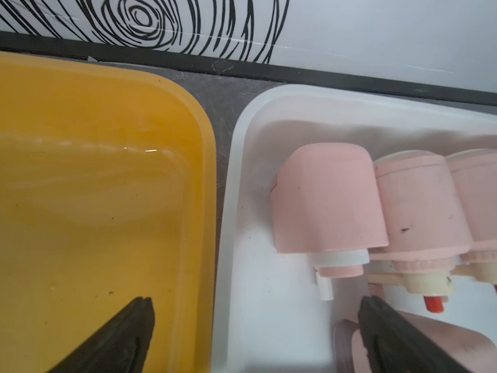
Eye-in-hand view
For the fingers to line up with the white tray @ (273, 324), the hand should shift 0.014 m to the right.
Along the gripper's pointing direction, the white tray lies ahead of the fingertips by 0.045 m.
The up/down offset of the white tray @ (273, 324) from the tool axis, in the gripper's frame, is 0.087 m down.
